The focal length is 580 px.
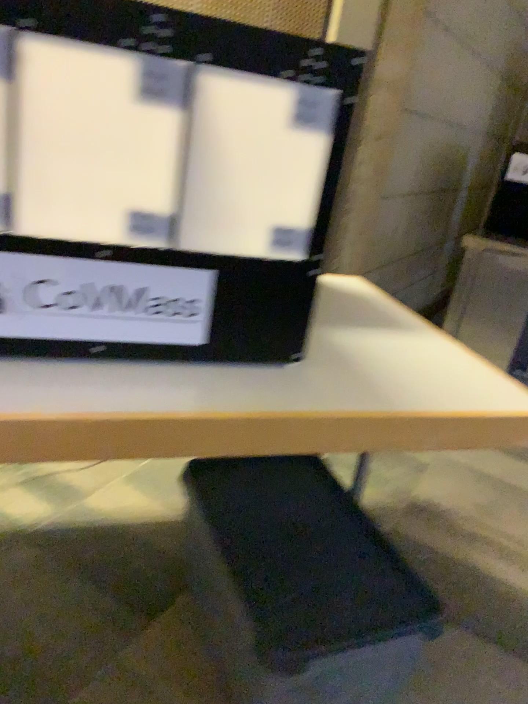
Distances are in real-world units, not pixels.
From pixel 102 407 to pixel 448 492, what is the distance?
1662mm

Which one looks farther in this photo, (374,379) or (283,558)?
(283,558)

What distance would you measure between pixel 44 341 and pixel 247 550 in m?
0.59

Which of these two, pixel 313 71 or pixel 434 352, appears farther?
pixel 434 352

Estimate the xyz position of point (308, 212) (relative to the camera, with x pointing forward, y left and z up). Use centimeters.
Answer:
(95, -7, 22)

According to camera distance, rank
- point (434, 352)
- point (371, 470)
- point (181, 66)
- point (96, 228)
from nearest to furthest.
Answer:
1. point (181, 66)
2. point (96, 228)
3. point (434, 352)
4. point (371, 470)

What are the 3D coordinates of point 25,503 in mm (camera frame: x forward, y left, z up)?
(1677, 687, -458)

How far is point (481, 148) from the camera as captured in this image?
4496 millimetres

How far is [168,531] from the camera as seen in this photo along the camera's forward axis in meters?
1.68

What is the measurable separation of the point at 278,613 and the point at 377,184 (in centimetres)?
178

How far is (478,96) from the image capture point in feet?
12.9

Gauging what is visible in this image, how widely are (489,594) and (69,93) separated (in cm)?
164

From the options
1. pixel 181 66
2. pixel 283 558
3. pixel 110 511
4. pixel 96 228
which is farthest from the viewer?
pixel 110 511

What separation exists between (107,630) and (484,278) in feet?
7.39

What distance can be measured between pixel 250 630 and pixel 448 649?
0.71 m

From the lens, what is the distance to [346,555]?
1.23m

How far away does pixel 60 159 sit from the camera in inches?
32.0

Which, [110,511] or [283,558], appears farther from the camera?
[110,511]

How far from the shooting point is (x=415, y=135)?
2.95 m

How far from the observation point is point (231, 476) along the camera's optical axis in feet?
4.70

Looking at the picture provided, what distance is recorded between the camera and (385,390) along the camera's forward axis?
1.03 meters

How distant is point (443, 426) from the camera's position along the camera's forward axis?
985mm

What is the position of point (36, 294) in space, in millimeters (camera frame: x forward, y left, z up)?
(872, 341, 75)
